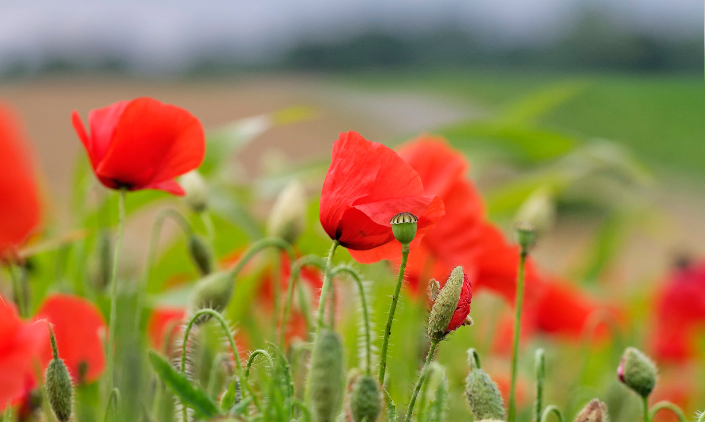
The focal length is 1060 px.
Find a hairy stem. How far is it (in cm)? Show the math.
Pixel: (392, 315)
Endpoints: (379, 384), (406, 244)
Span in pixels = sqrt((406 - 379)^2 + (384 - 244)^2) = 143 px
True span: about 5.0 cm
Depth = focal length * true span / span in pixels = 1060 * 5.0 / 143 = 37.1 cm
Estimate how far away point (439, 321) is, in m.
0.368
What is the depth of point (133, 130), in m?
0.442
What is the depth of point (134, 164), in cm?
44.2
